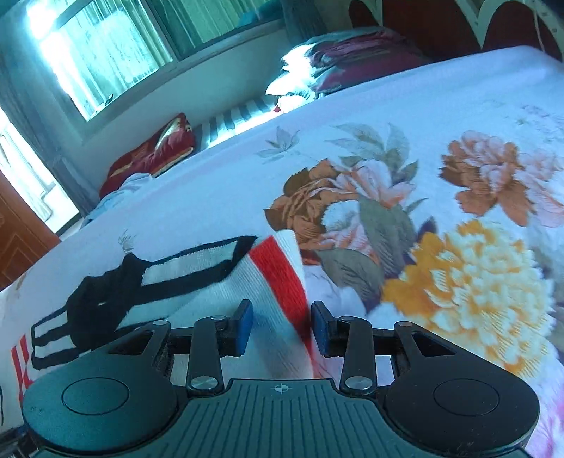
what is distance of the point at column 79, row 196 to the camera about 57.3 in
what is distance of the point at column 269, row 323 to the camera about 5.8 in
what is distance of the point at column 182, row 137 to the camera about 46.5 in
